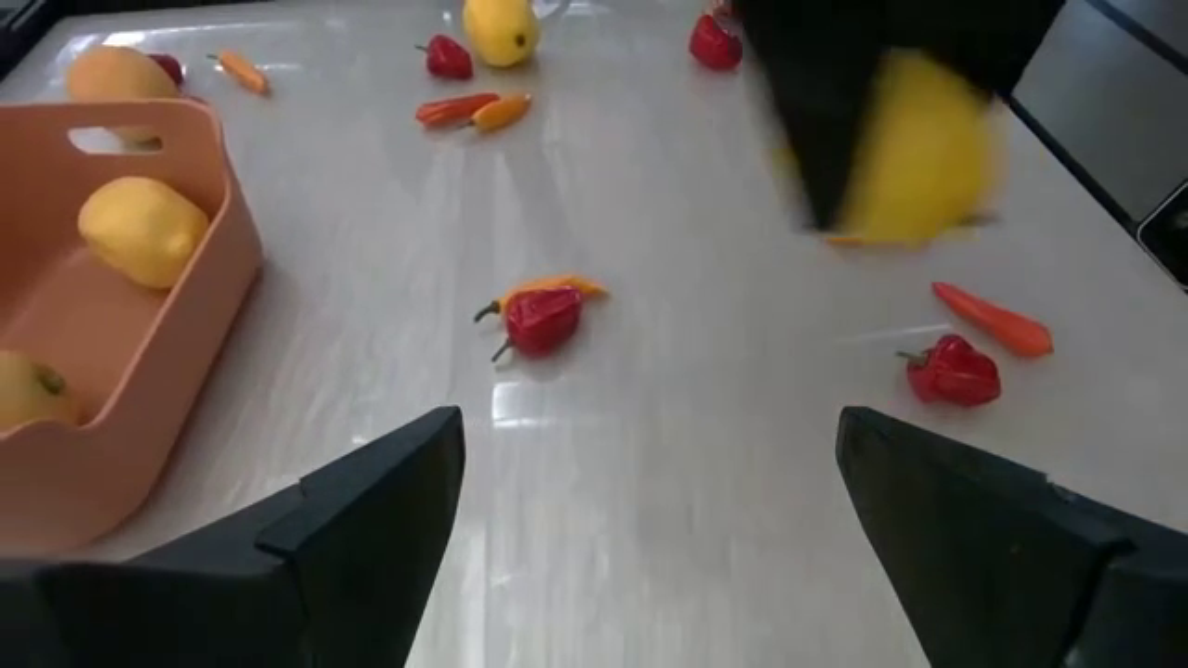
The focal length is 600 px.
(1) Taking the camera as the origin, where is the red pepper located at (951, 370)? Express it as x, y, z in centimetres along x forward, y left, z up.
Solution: 23.9, -14.1, -1.2
